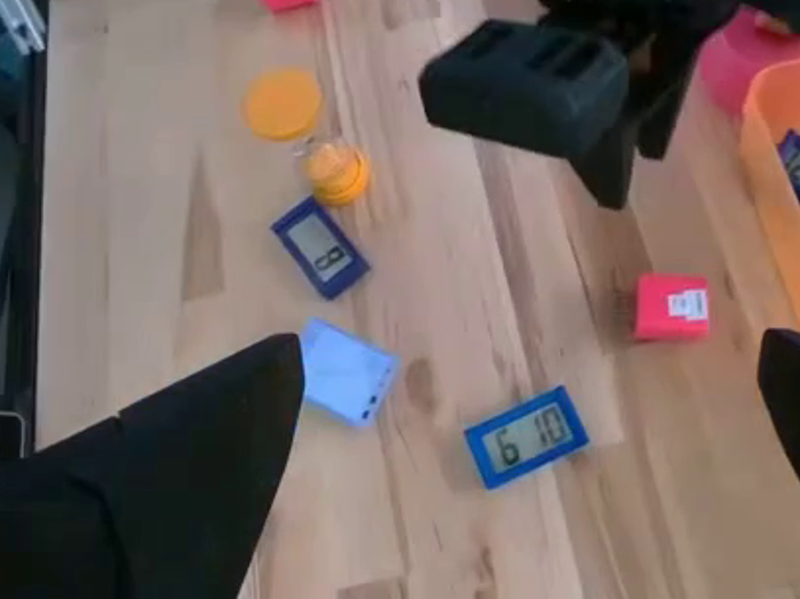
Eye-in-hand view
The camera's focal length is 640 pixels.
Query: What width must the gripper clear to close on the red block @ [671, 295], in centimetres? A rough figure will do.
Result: Looks like 4 centimetres.
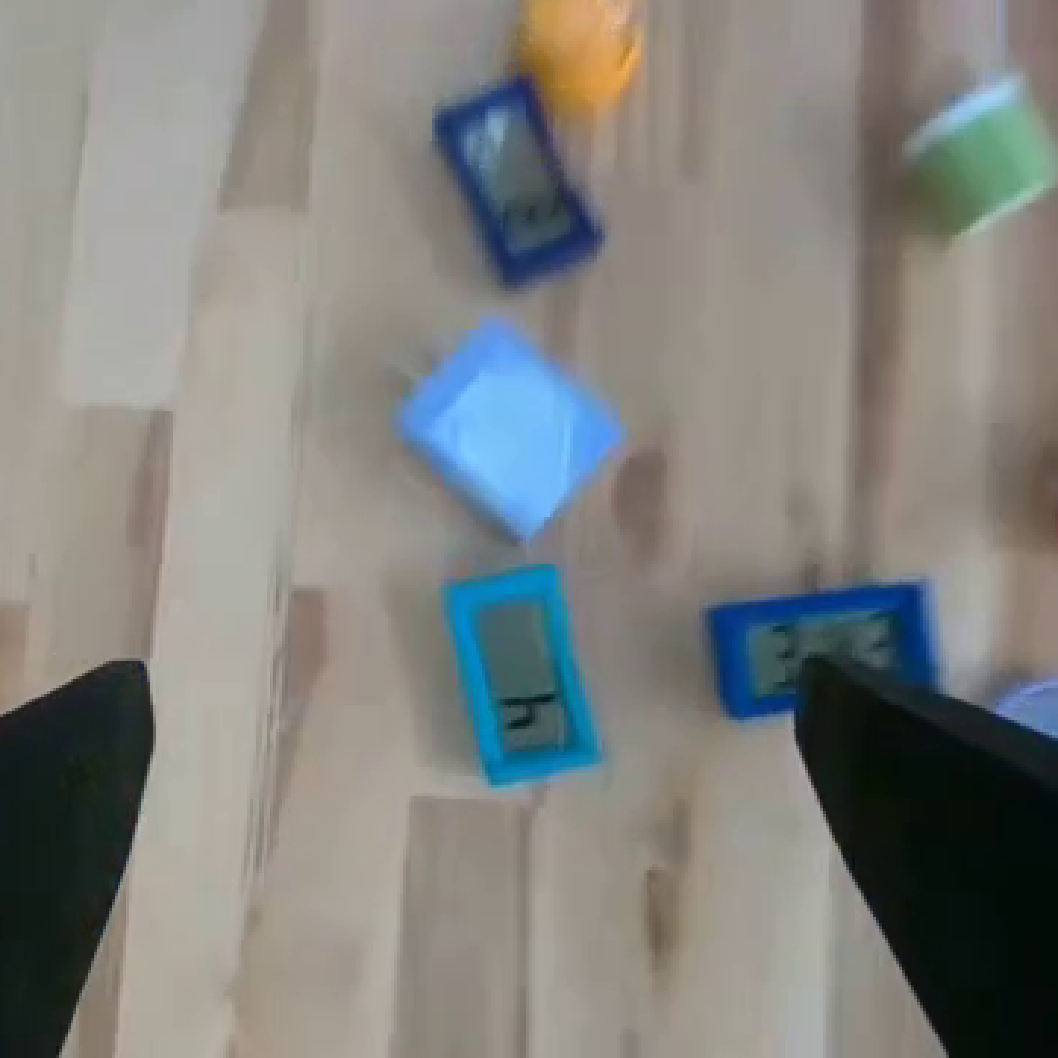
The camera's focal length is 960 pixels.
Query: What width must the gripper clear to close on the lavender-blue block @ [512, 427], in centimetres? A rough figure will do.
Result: Looks like 5 centimetres.
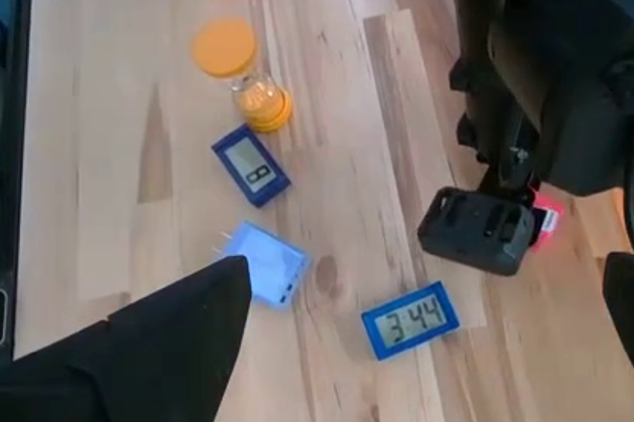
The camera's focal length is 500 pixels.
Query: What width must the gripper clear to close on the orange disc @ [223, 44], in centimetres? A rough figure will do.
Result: Looks like 4 centimetres.
